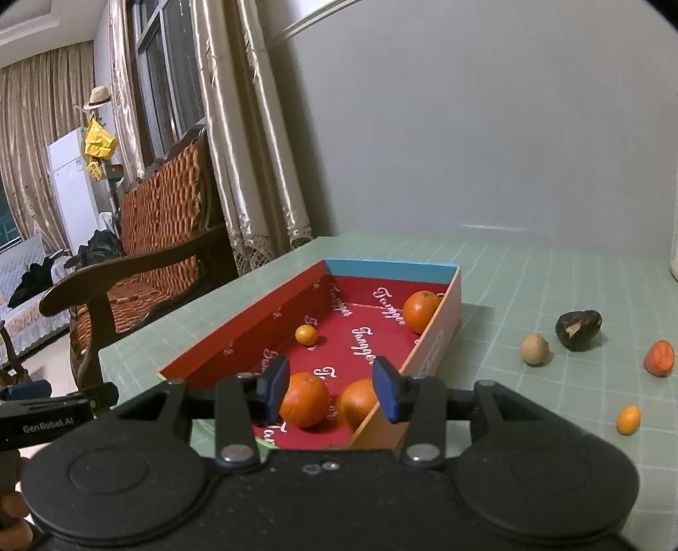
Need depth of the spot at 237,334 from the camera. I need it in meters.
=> 0.282 meters
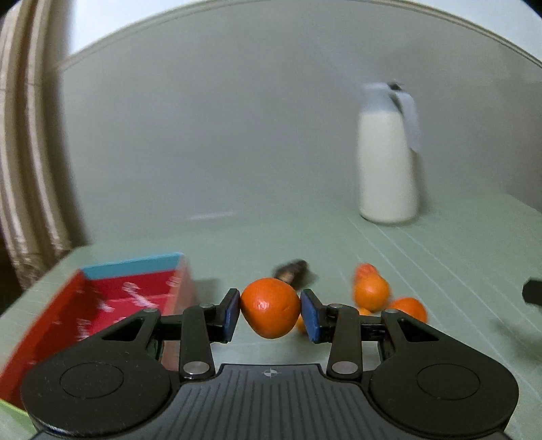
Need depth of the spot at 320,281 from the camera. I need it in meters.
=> 0.315 meters
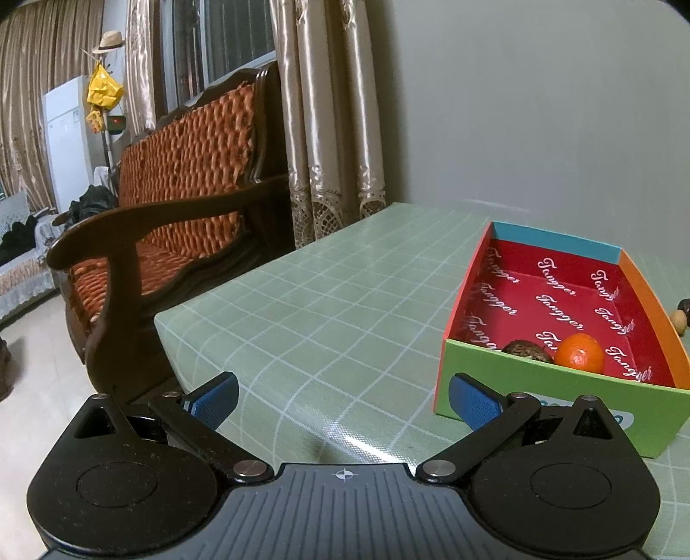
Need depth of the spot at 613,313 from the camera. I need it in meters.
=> 0.248 meters
